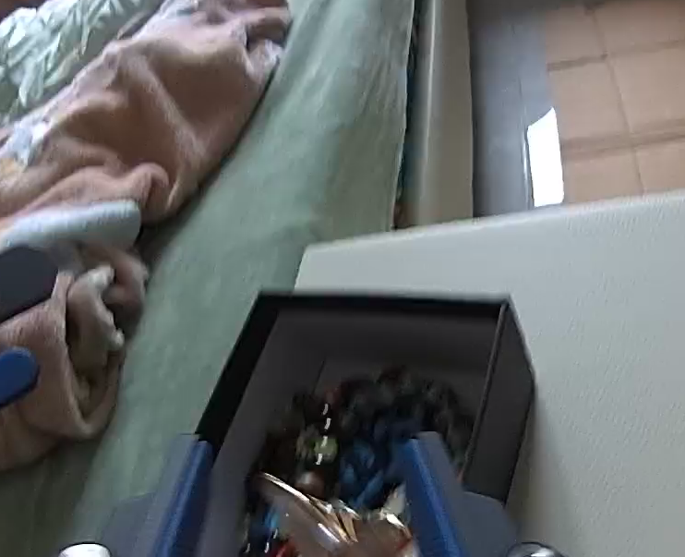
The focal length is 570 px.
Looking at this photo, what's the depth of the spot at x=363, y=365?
~250 millimetres
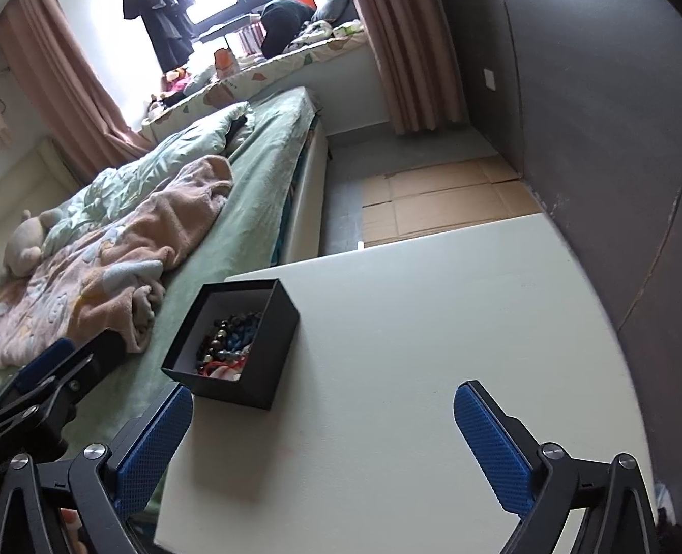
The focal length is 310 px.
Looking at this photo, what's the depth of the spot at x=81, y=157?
~1518 millimetres
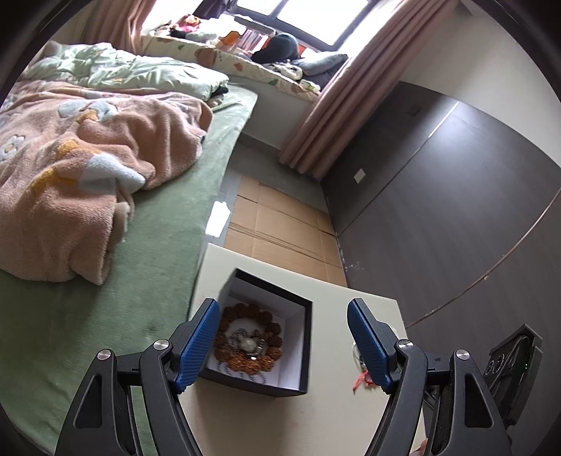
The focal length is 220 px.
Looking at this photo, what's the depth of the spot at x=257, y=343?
~227 millimetres
